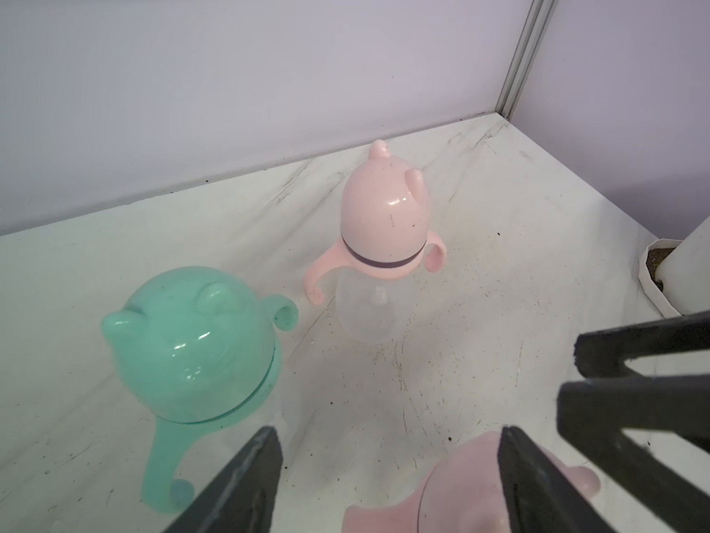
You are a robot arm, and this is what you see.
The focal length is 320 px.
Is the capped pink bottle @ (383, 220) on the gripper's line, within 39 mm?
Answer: Yes.
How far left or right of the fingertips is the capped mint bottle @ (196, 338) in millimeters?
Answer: Approximately 86 mm left.
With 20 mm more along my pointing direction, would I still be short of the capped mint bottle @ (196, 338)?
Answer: Yes.
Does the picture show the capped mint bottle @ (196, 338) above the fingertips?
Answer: Yes.
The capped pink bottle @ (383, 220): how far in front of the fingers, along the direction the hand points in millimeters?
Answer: The capped pink bottle @ (383, 220): 134 mm.
